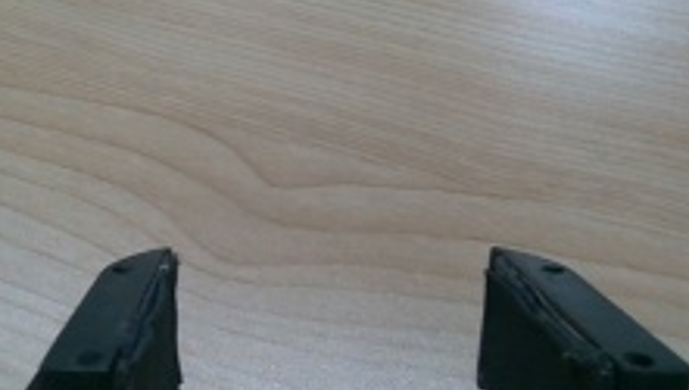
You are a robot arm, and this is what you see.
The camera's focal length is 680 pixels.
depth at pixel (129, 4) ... 8.7 inches
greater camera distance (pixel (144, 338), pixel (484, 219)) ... Pixel (484, 219)
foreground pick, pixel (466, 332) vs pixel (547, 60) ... Pixel (466, 332)
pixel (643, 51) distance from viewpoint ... 8.0 inches
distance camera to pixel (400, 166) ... 7.1 inches
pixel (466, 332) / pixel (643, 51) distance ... 4.0 inches
